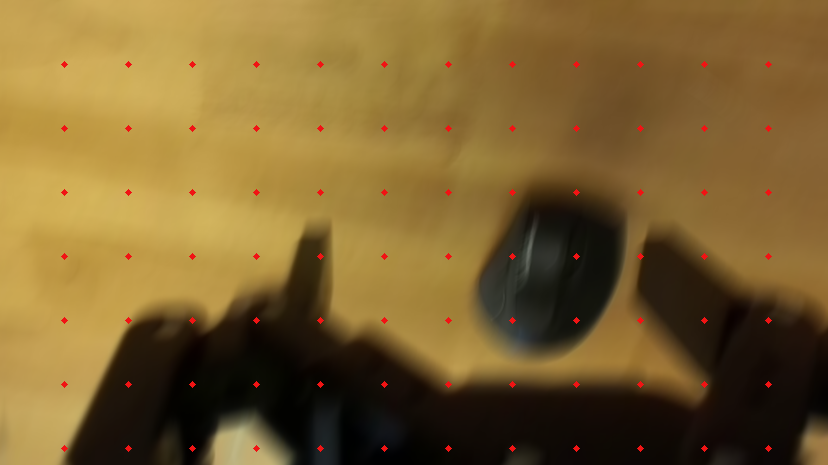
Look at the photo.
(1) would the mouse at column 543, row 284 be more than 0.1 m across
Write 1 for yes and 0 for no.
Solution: 0
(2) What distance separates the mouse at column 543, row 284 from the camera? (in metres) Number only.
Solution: 0.298
